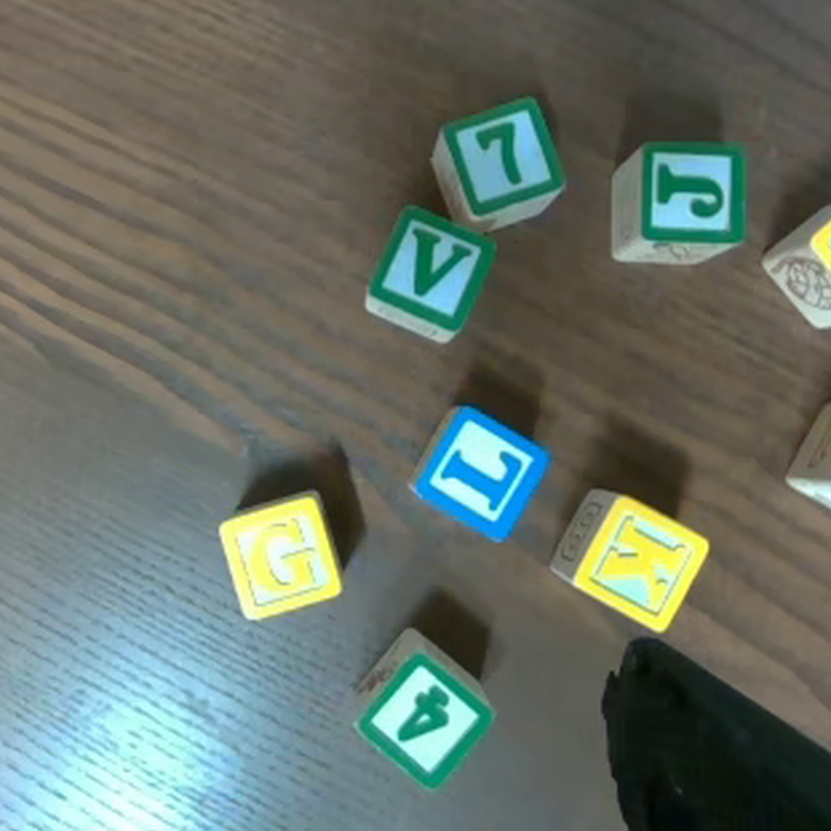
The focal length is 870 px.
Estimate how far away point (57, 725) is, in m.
0.287
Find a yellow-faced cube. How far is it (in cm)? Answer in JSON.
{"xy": [279, 551], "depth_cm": 25.5}
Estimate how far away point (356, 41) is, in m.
0.294
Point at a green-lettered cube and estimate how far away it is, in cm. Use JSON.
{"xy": [428, 276], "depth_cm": 25.7}
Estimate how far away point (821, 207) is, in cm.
28.2
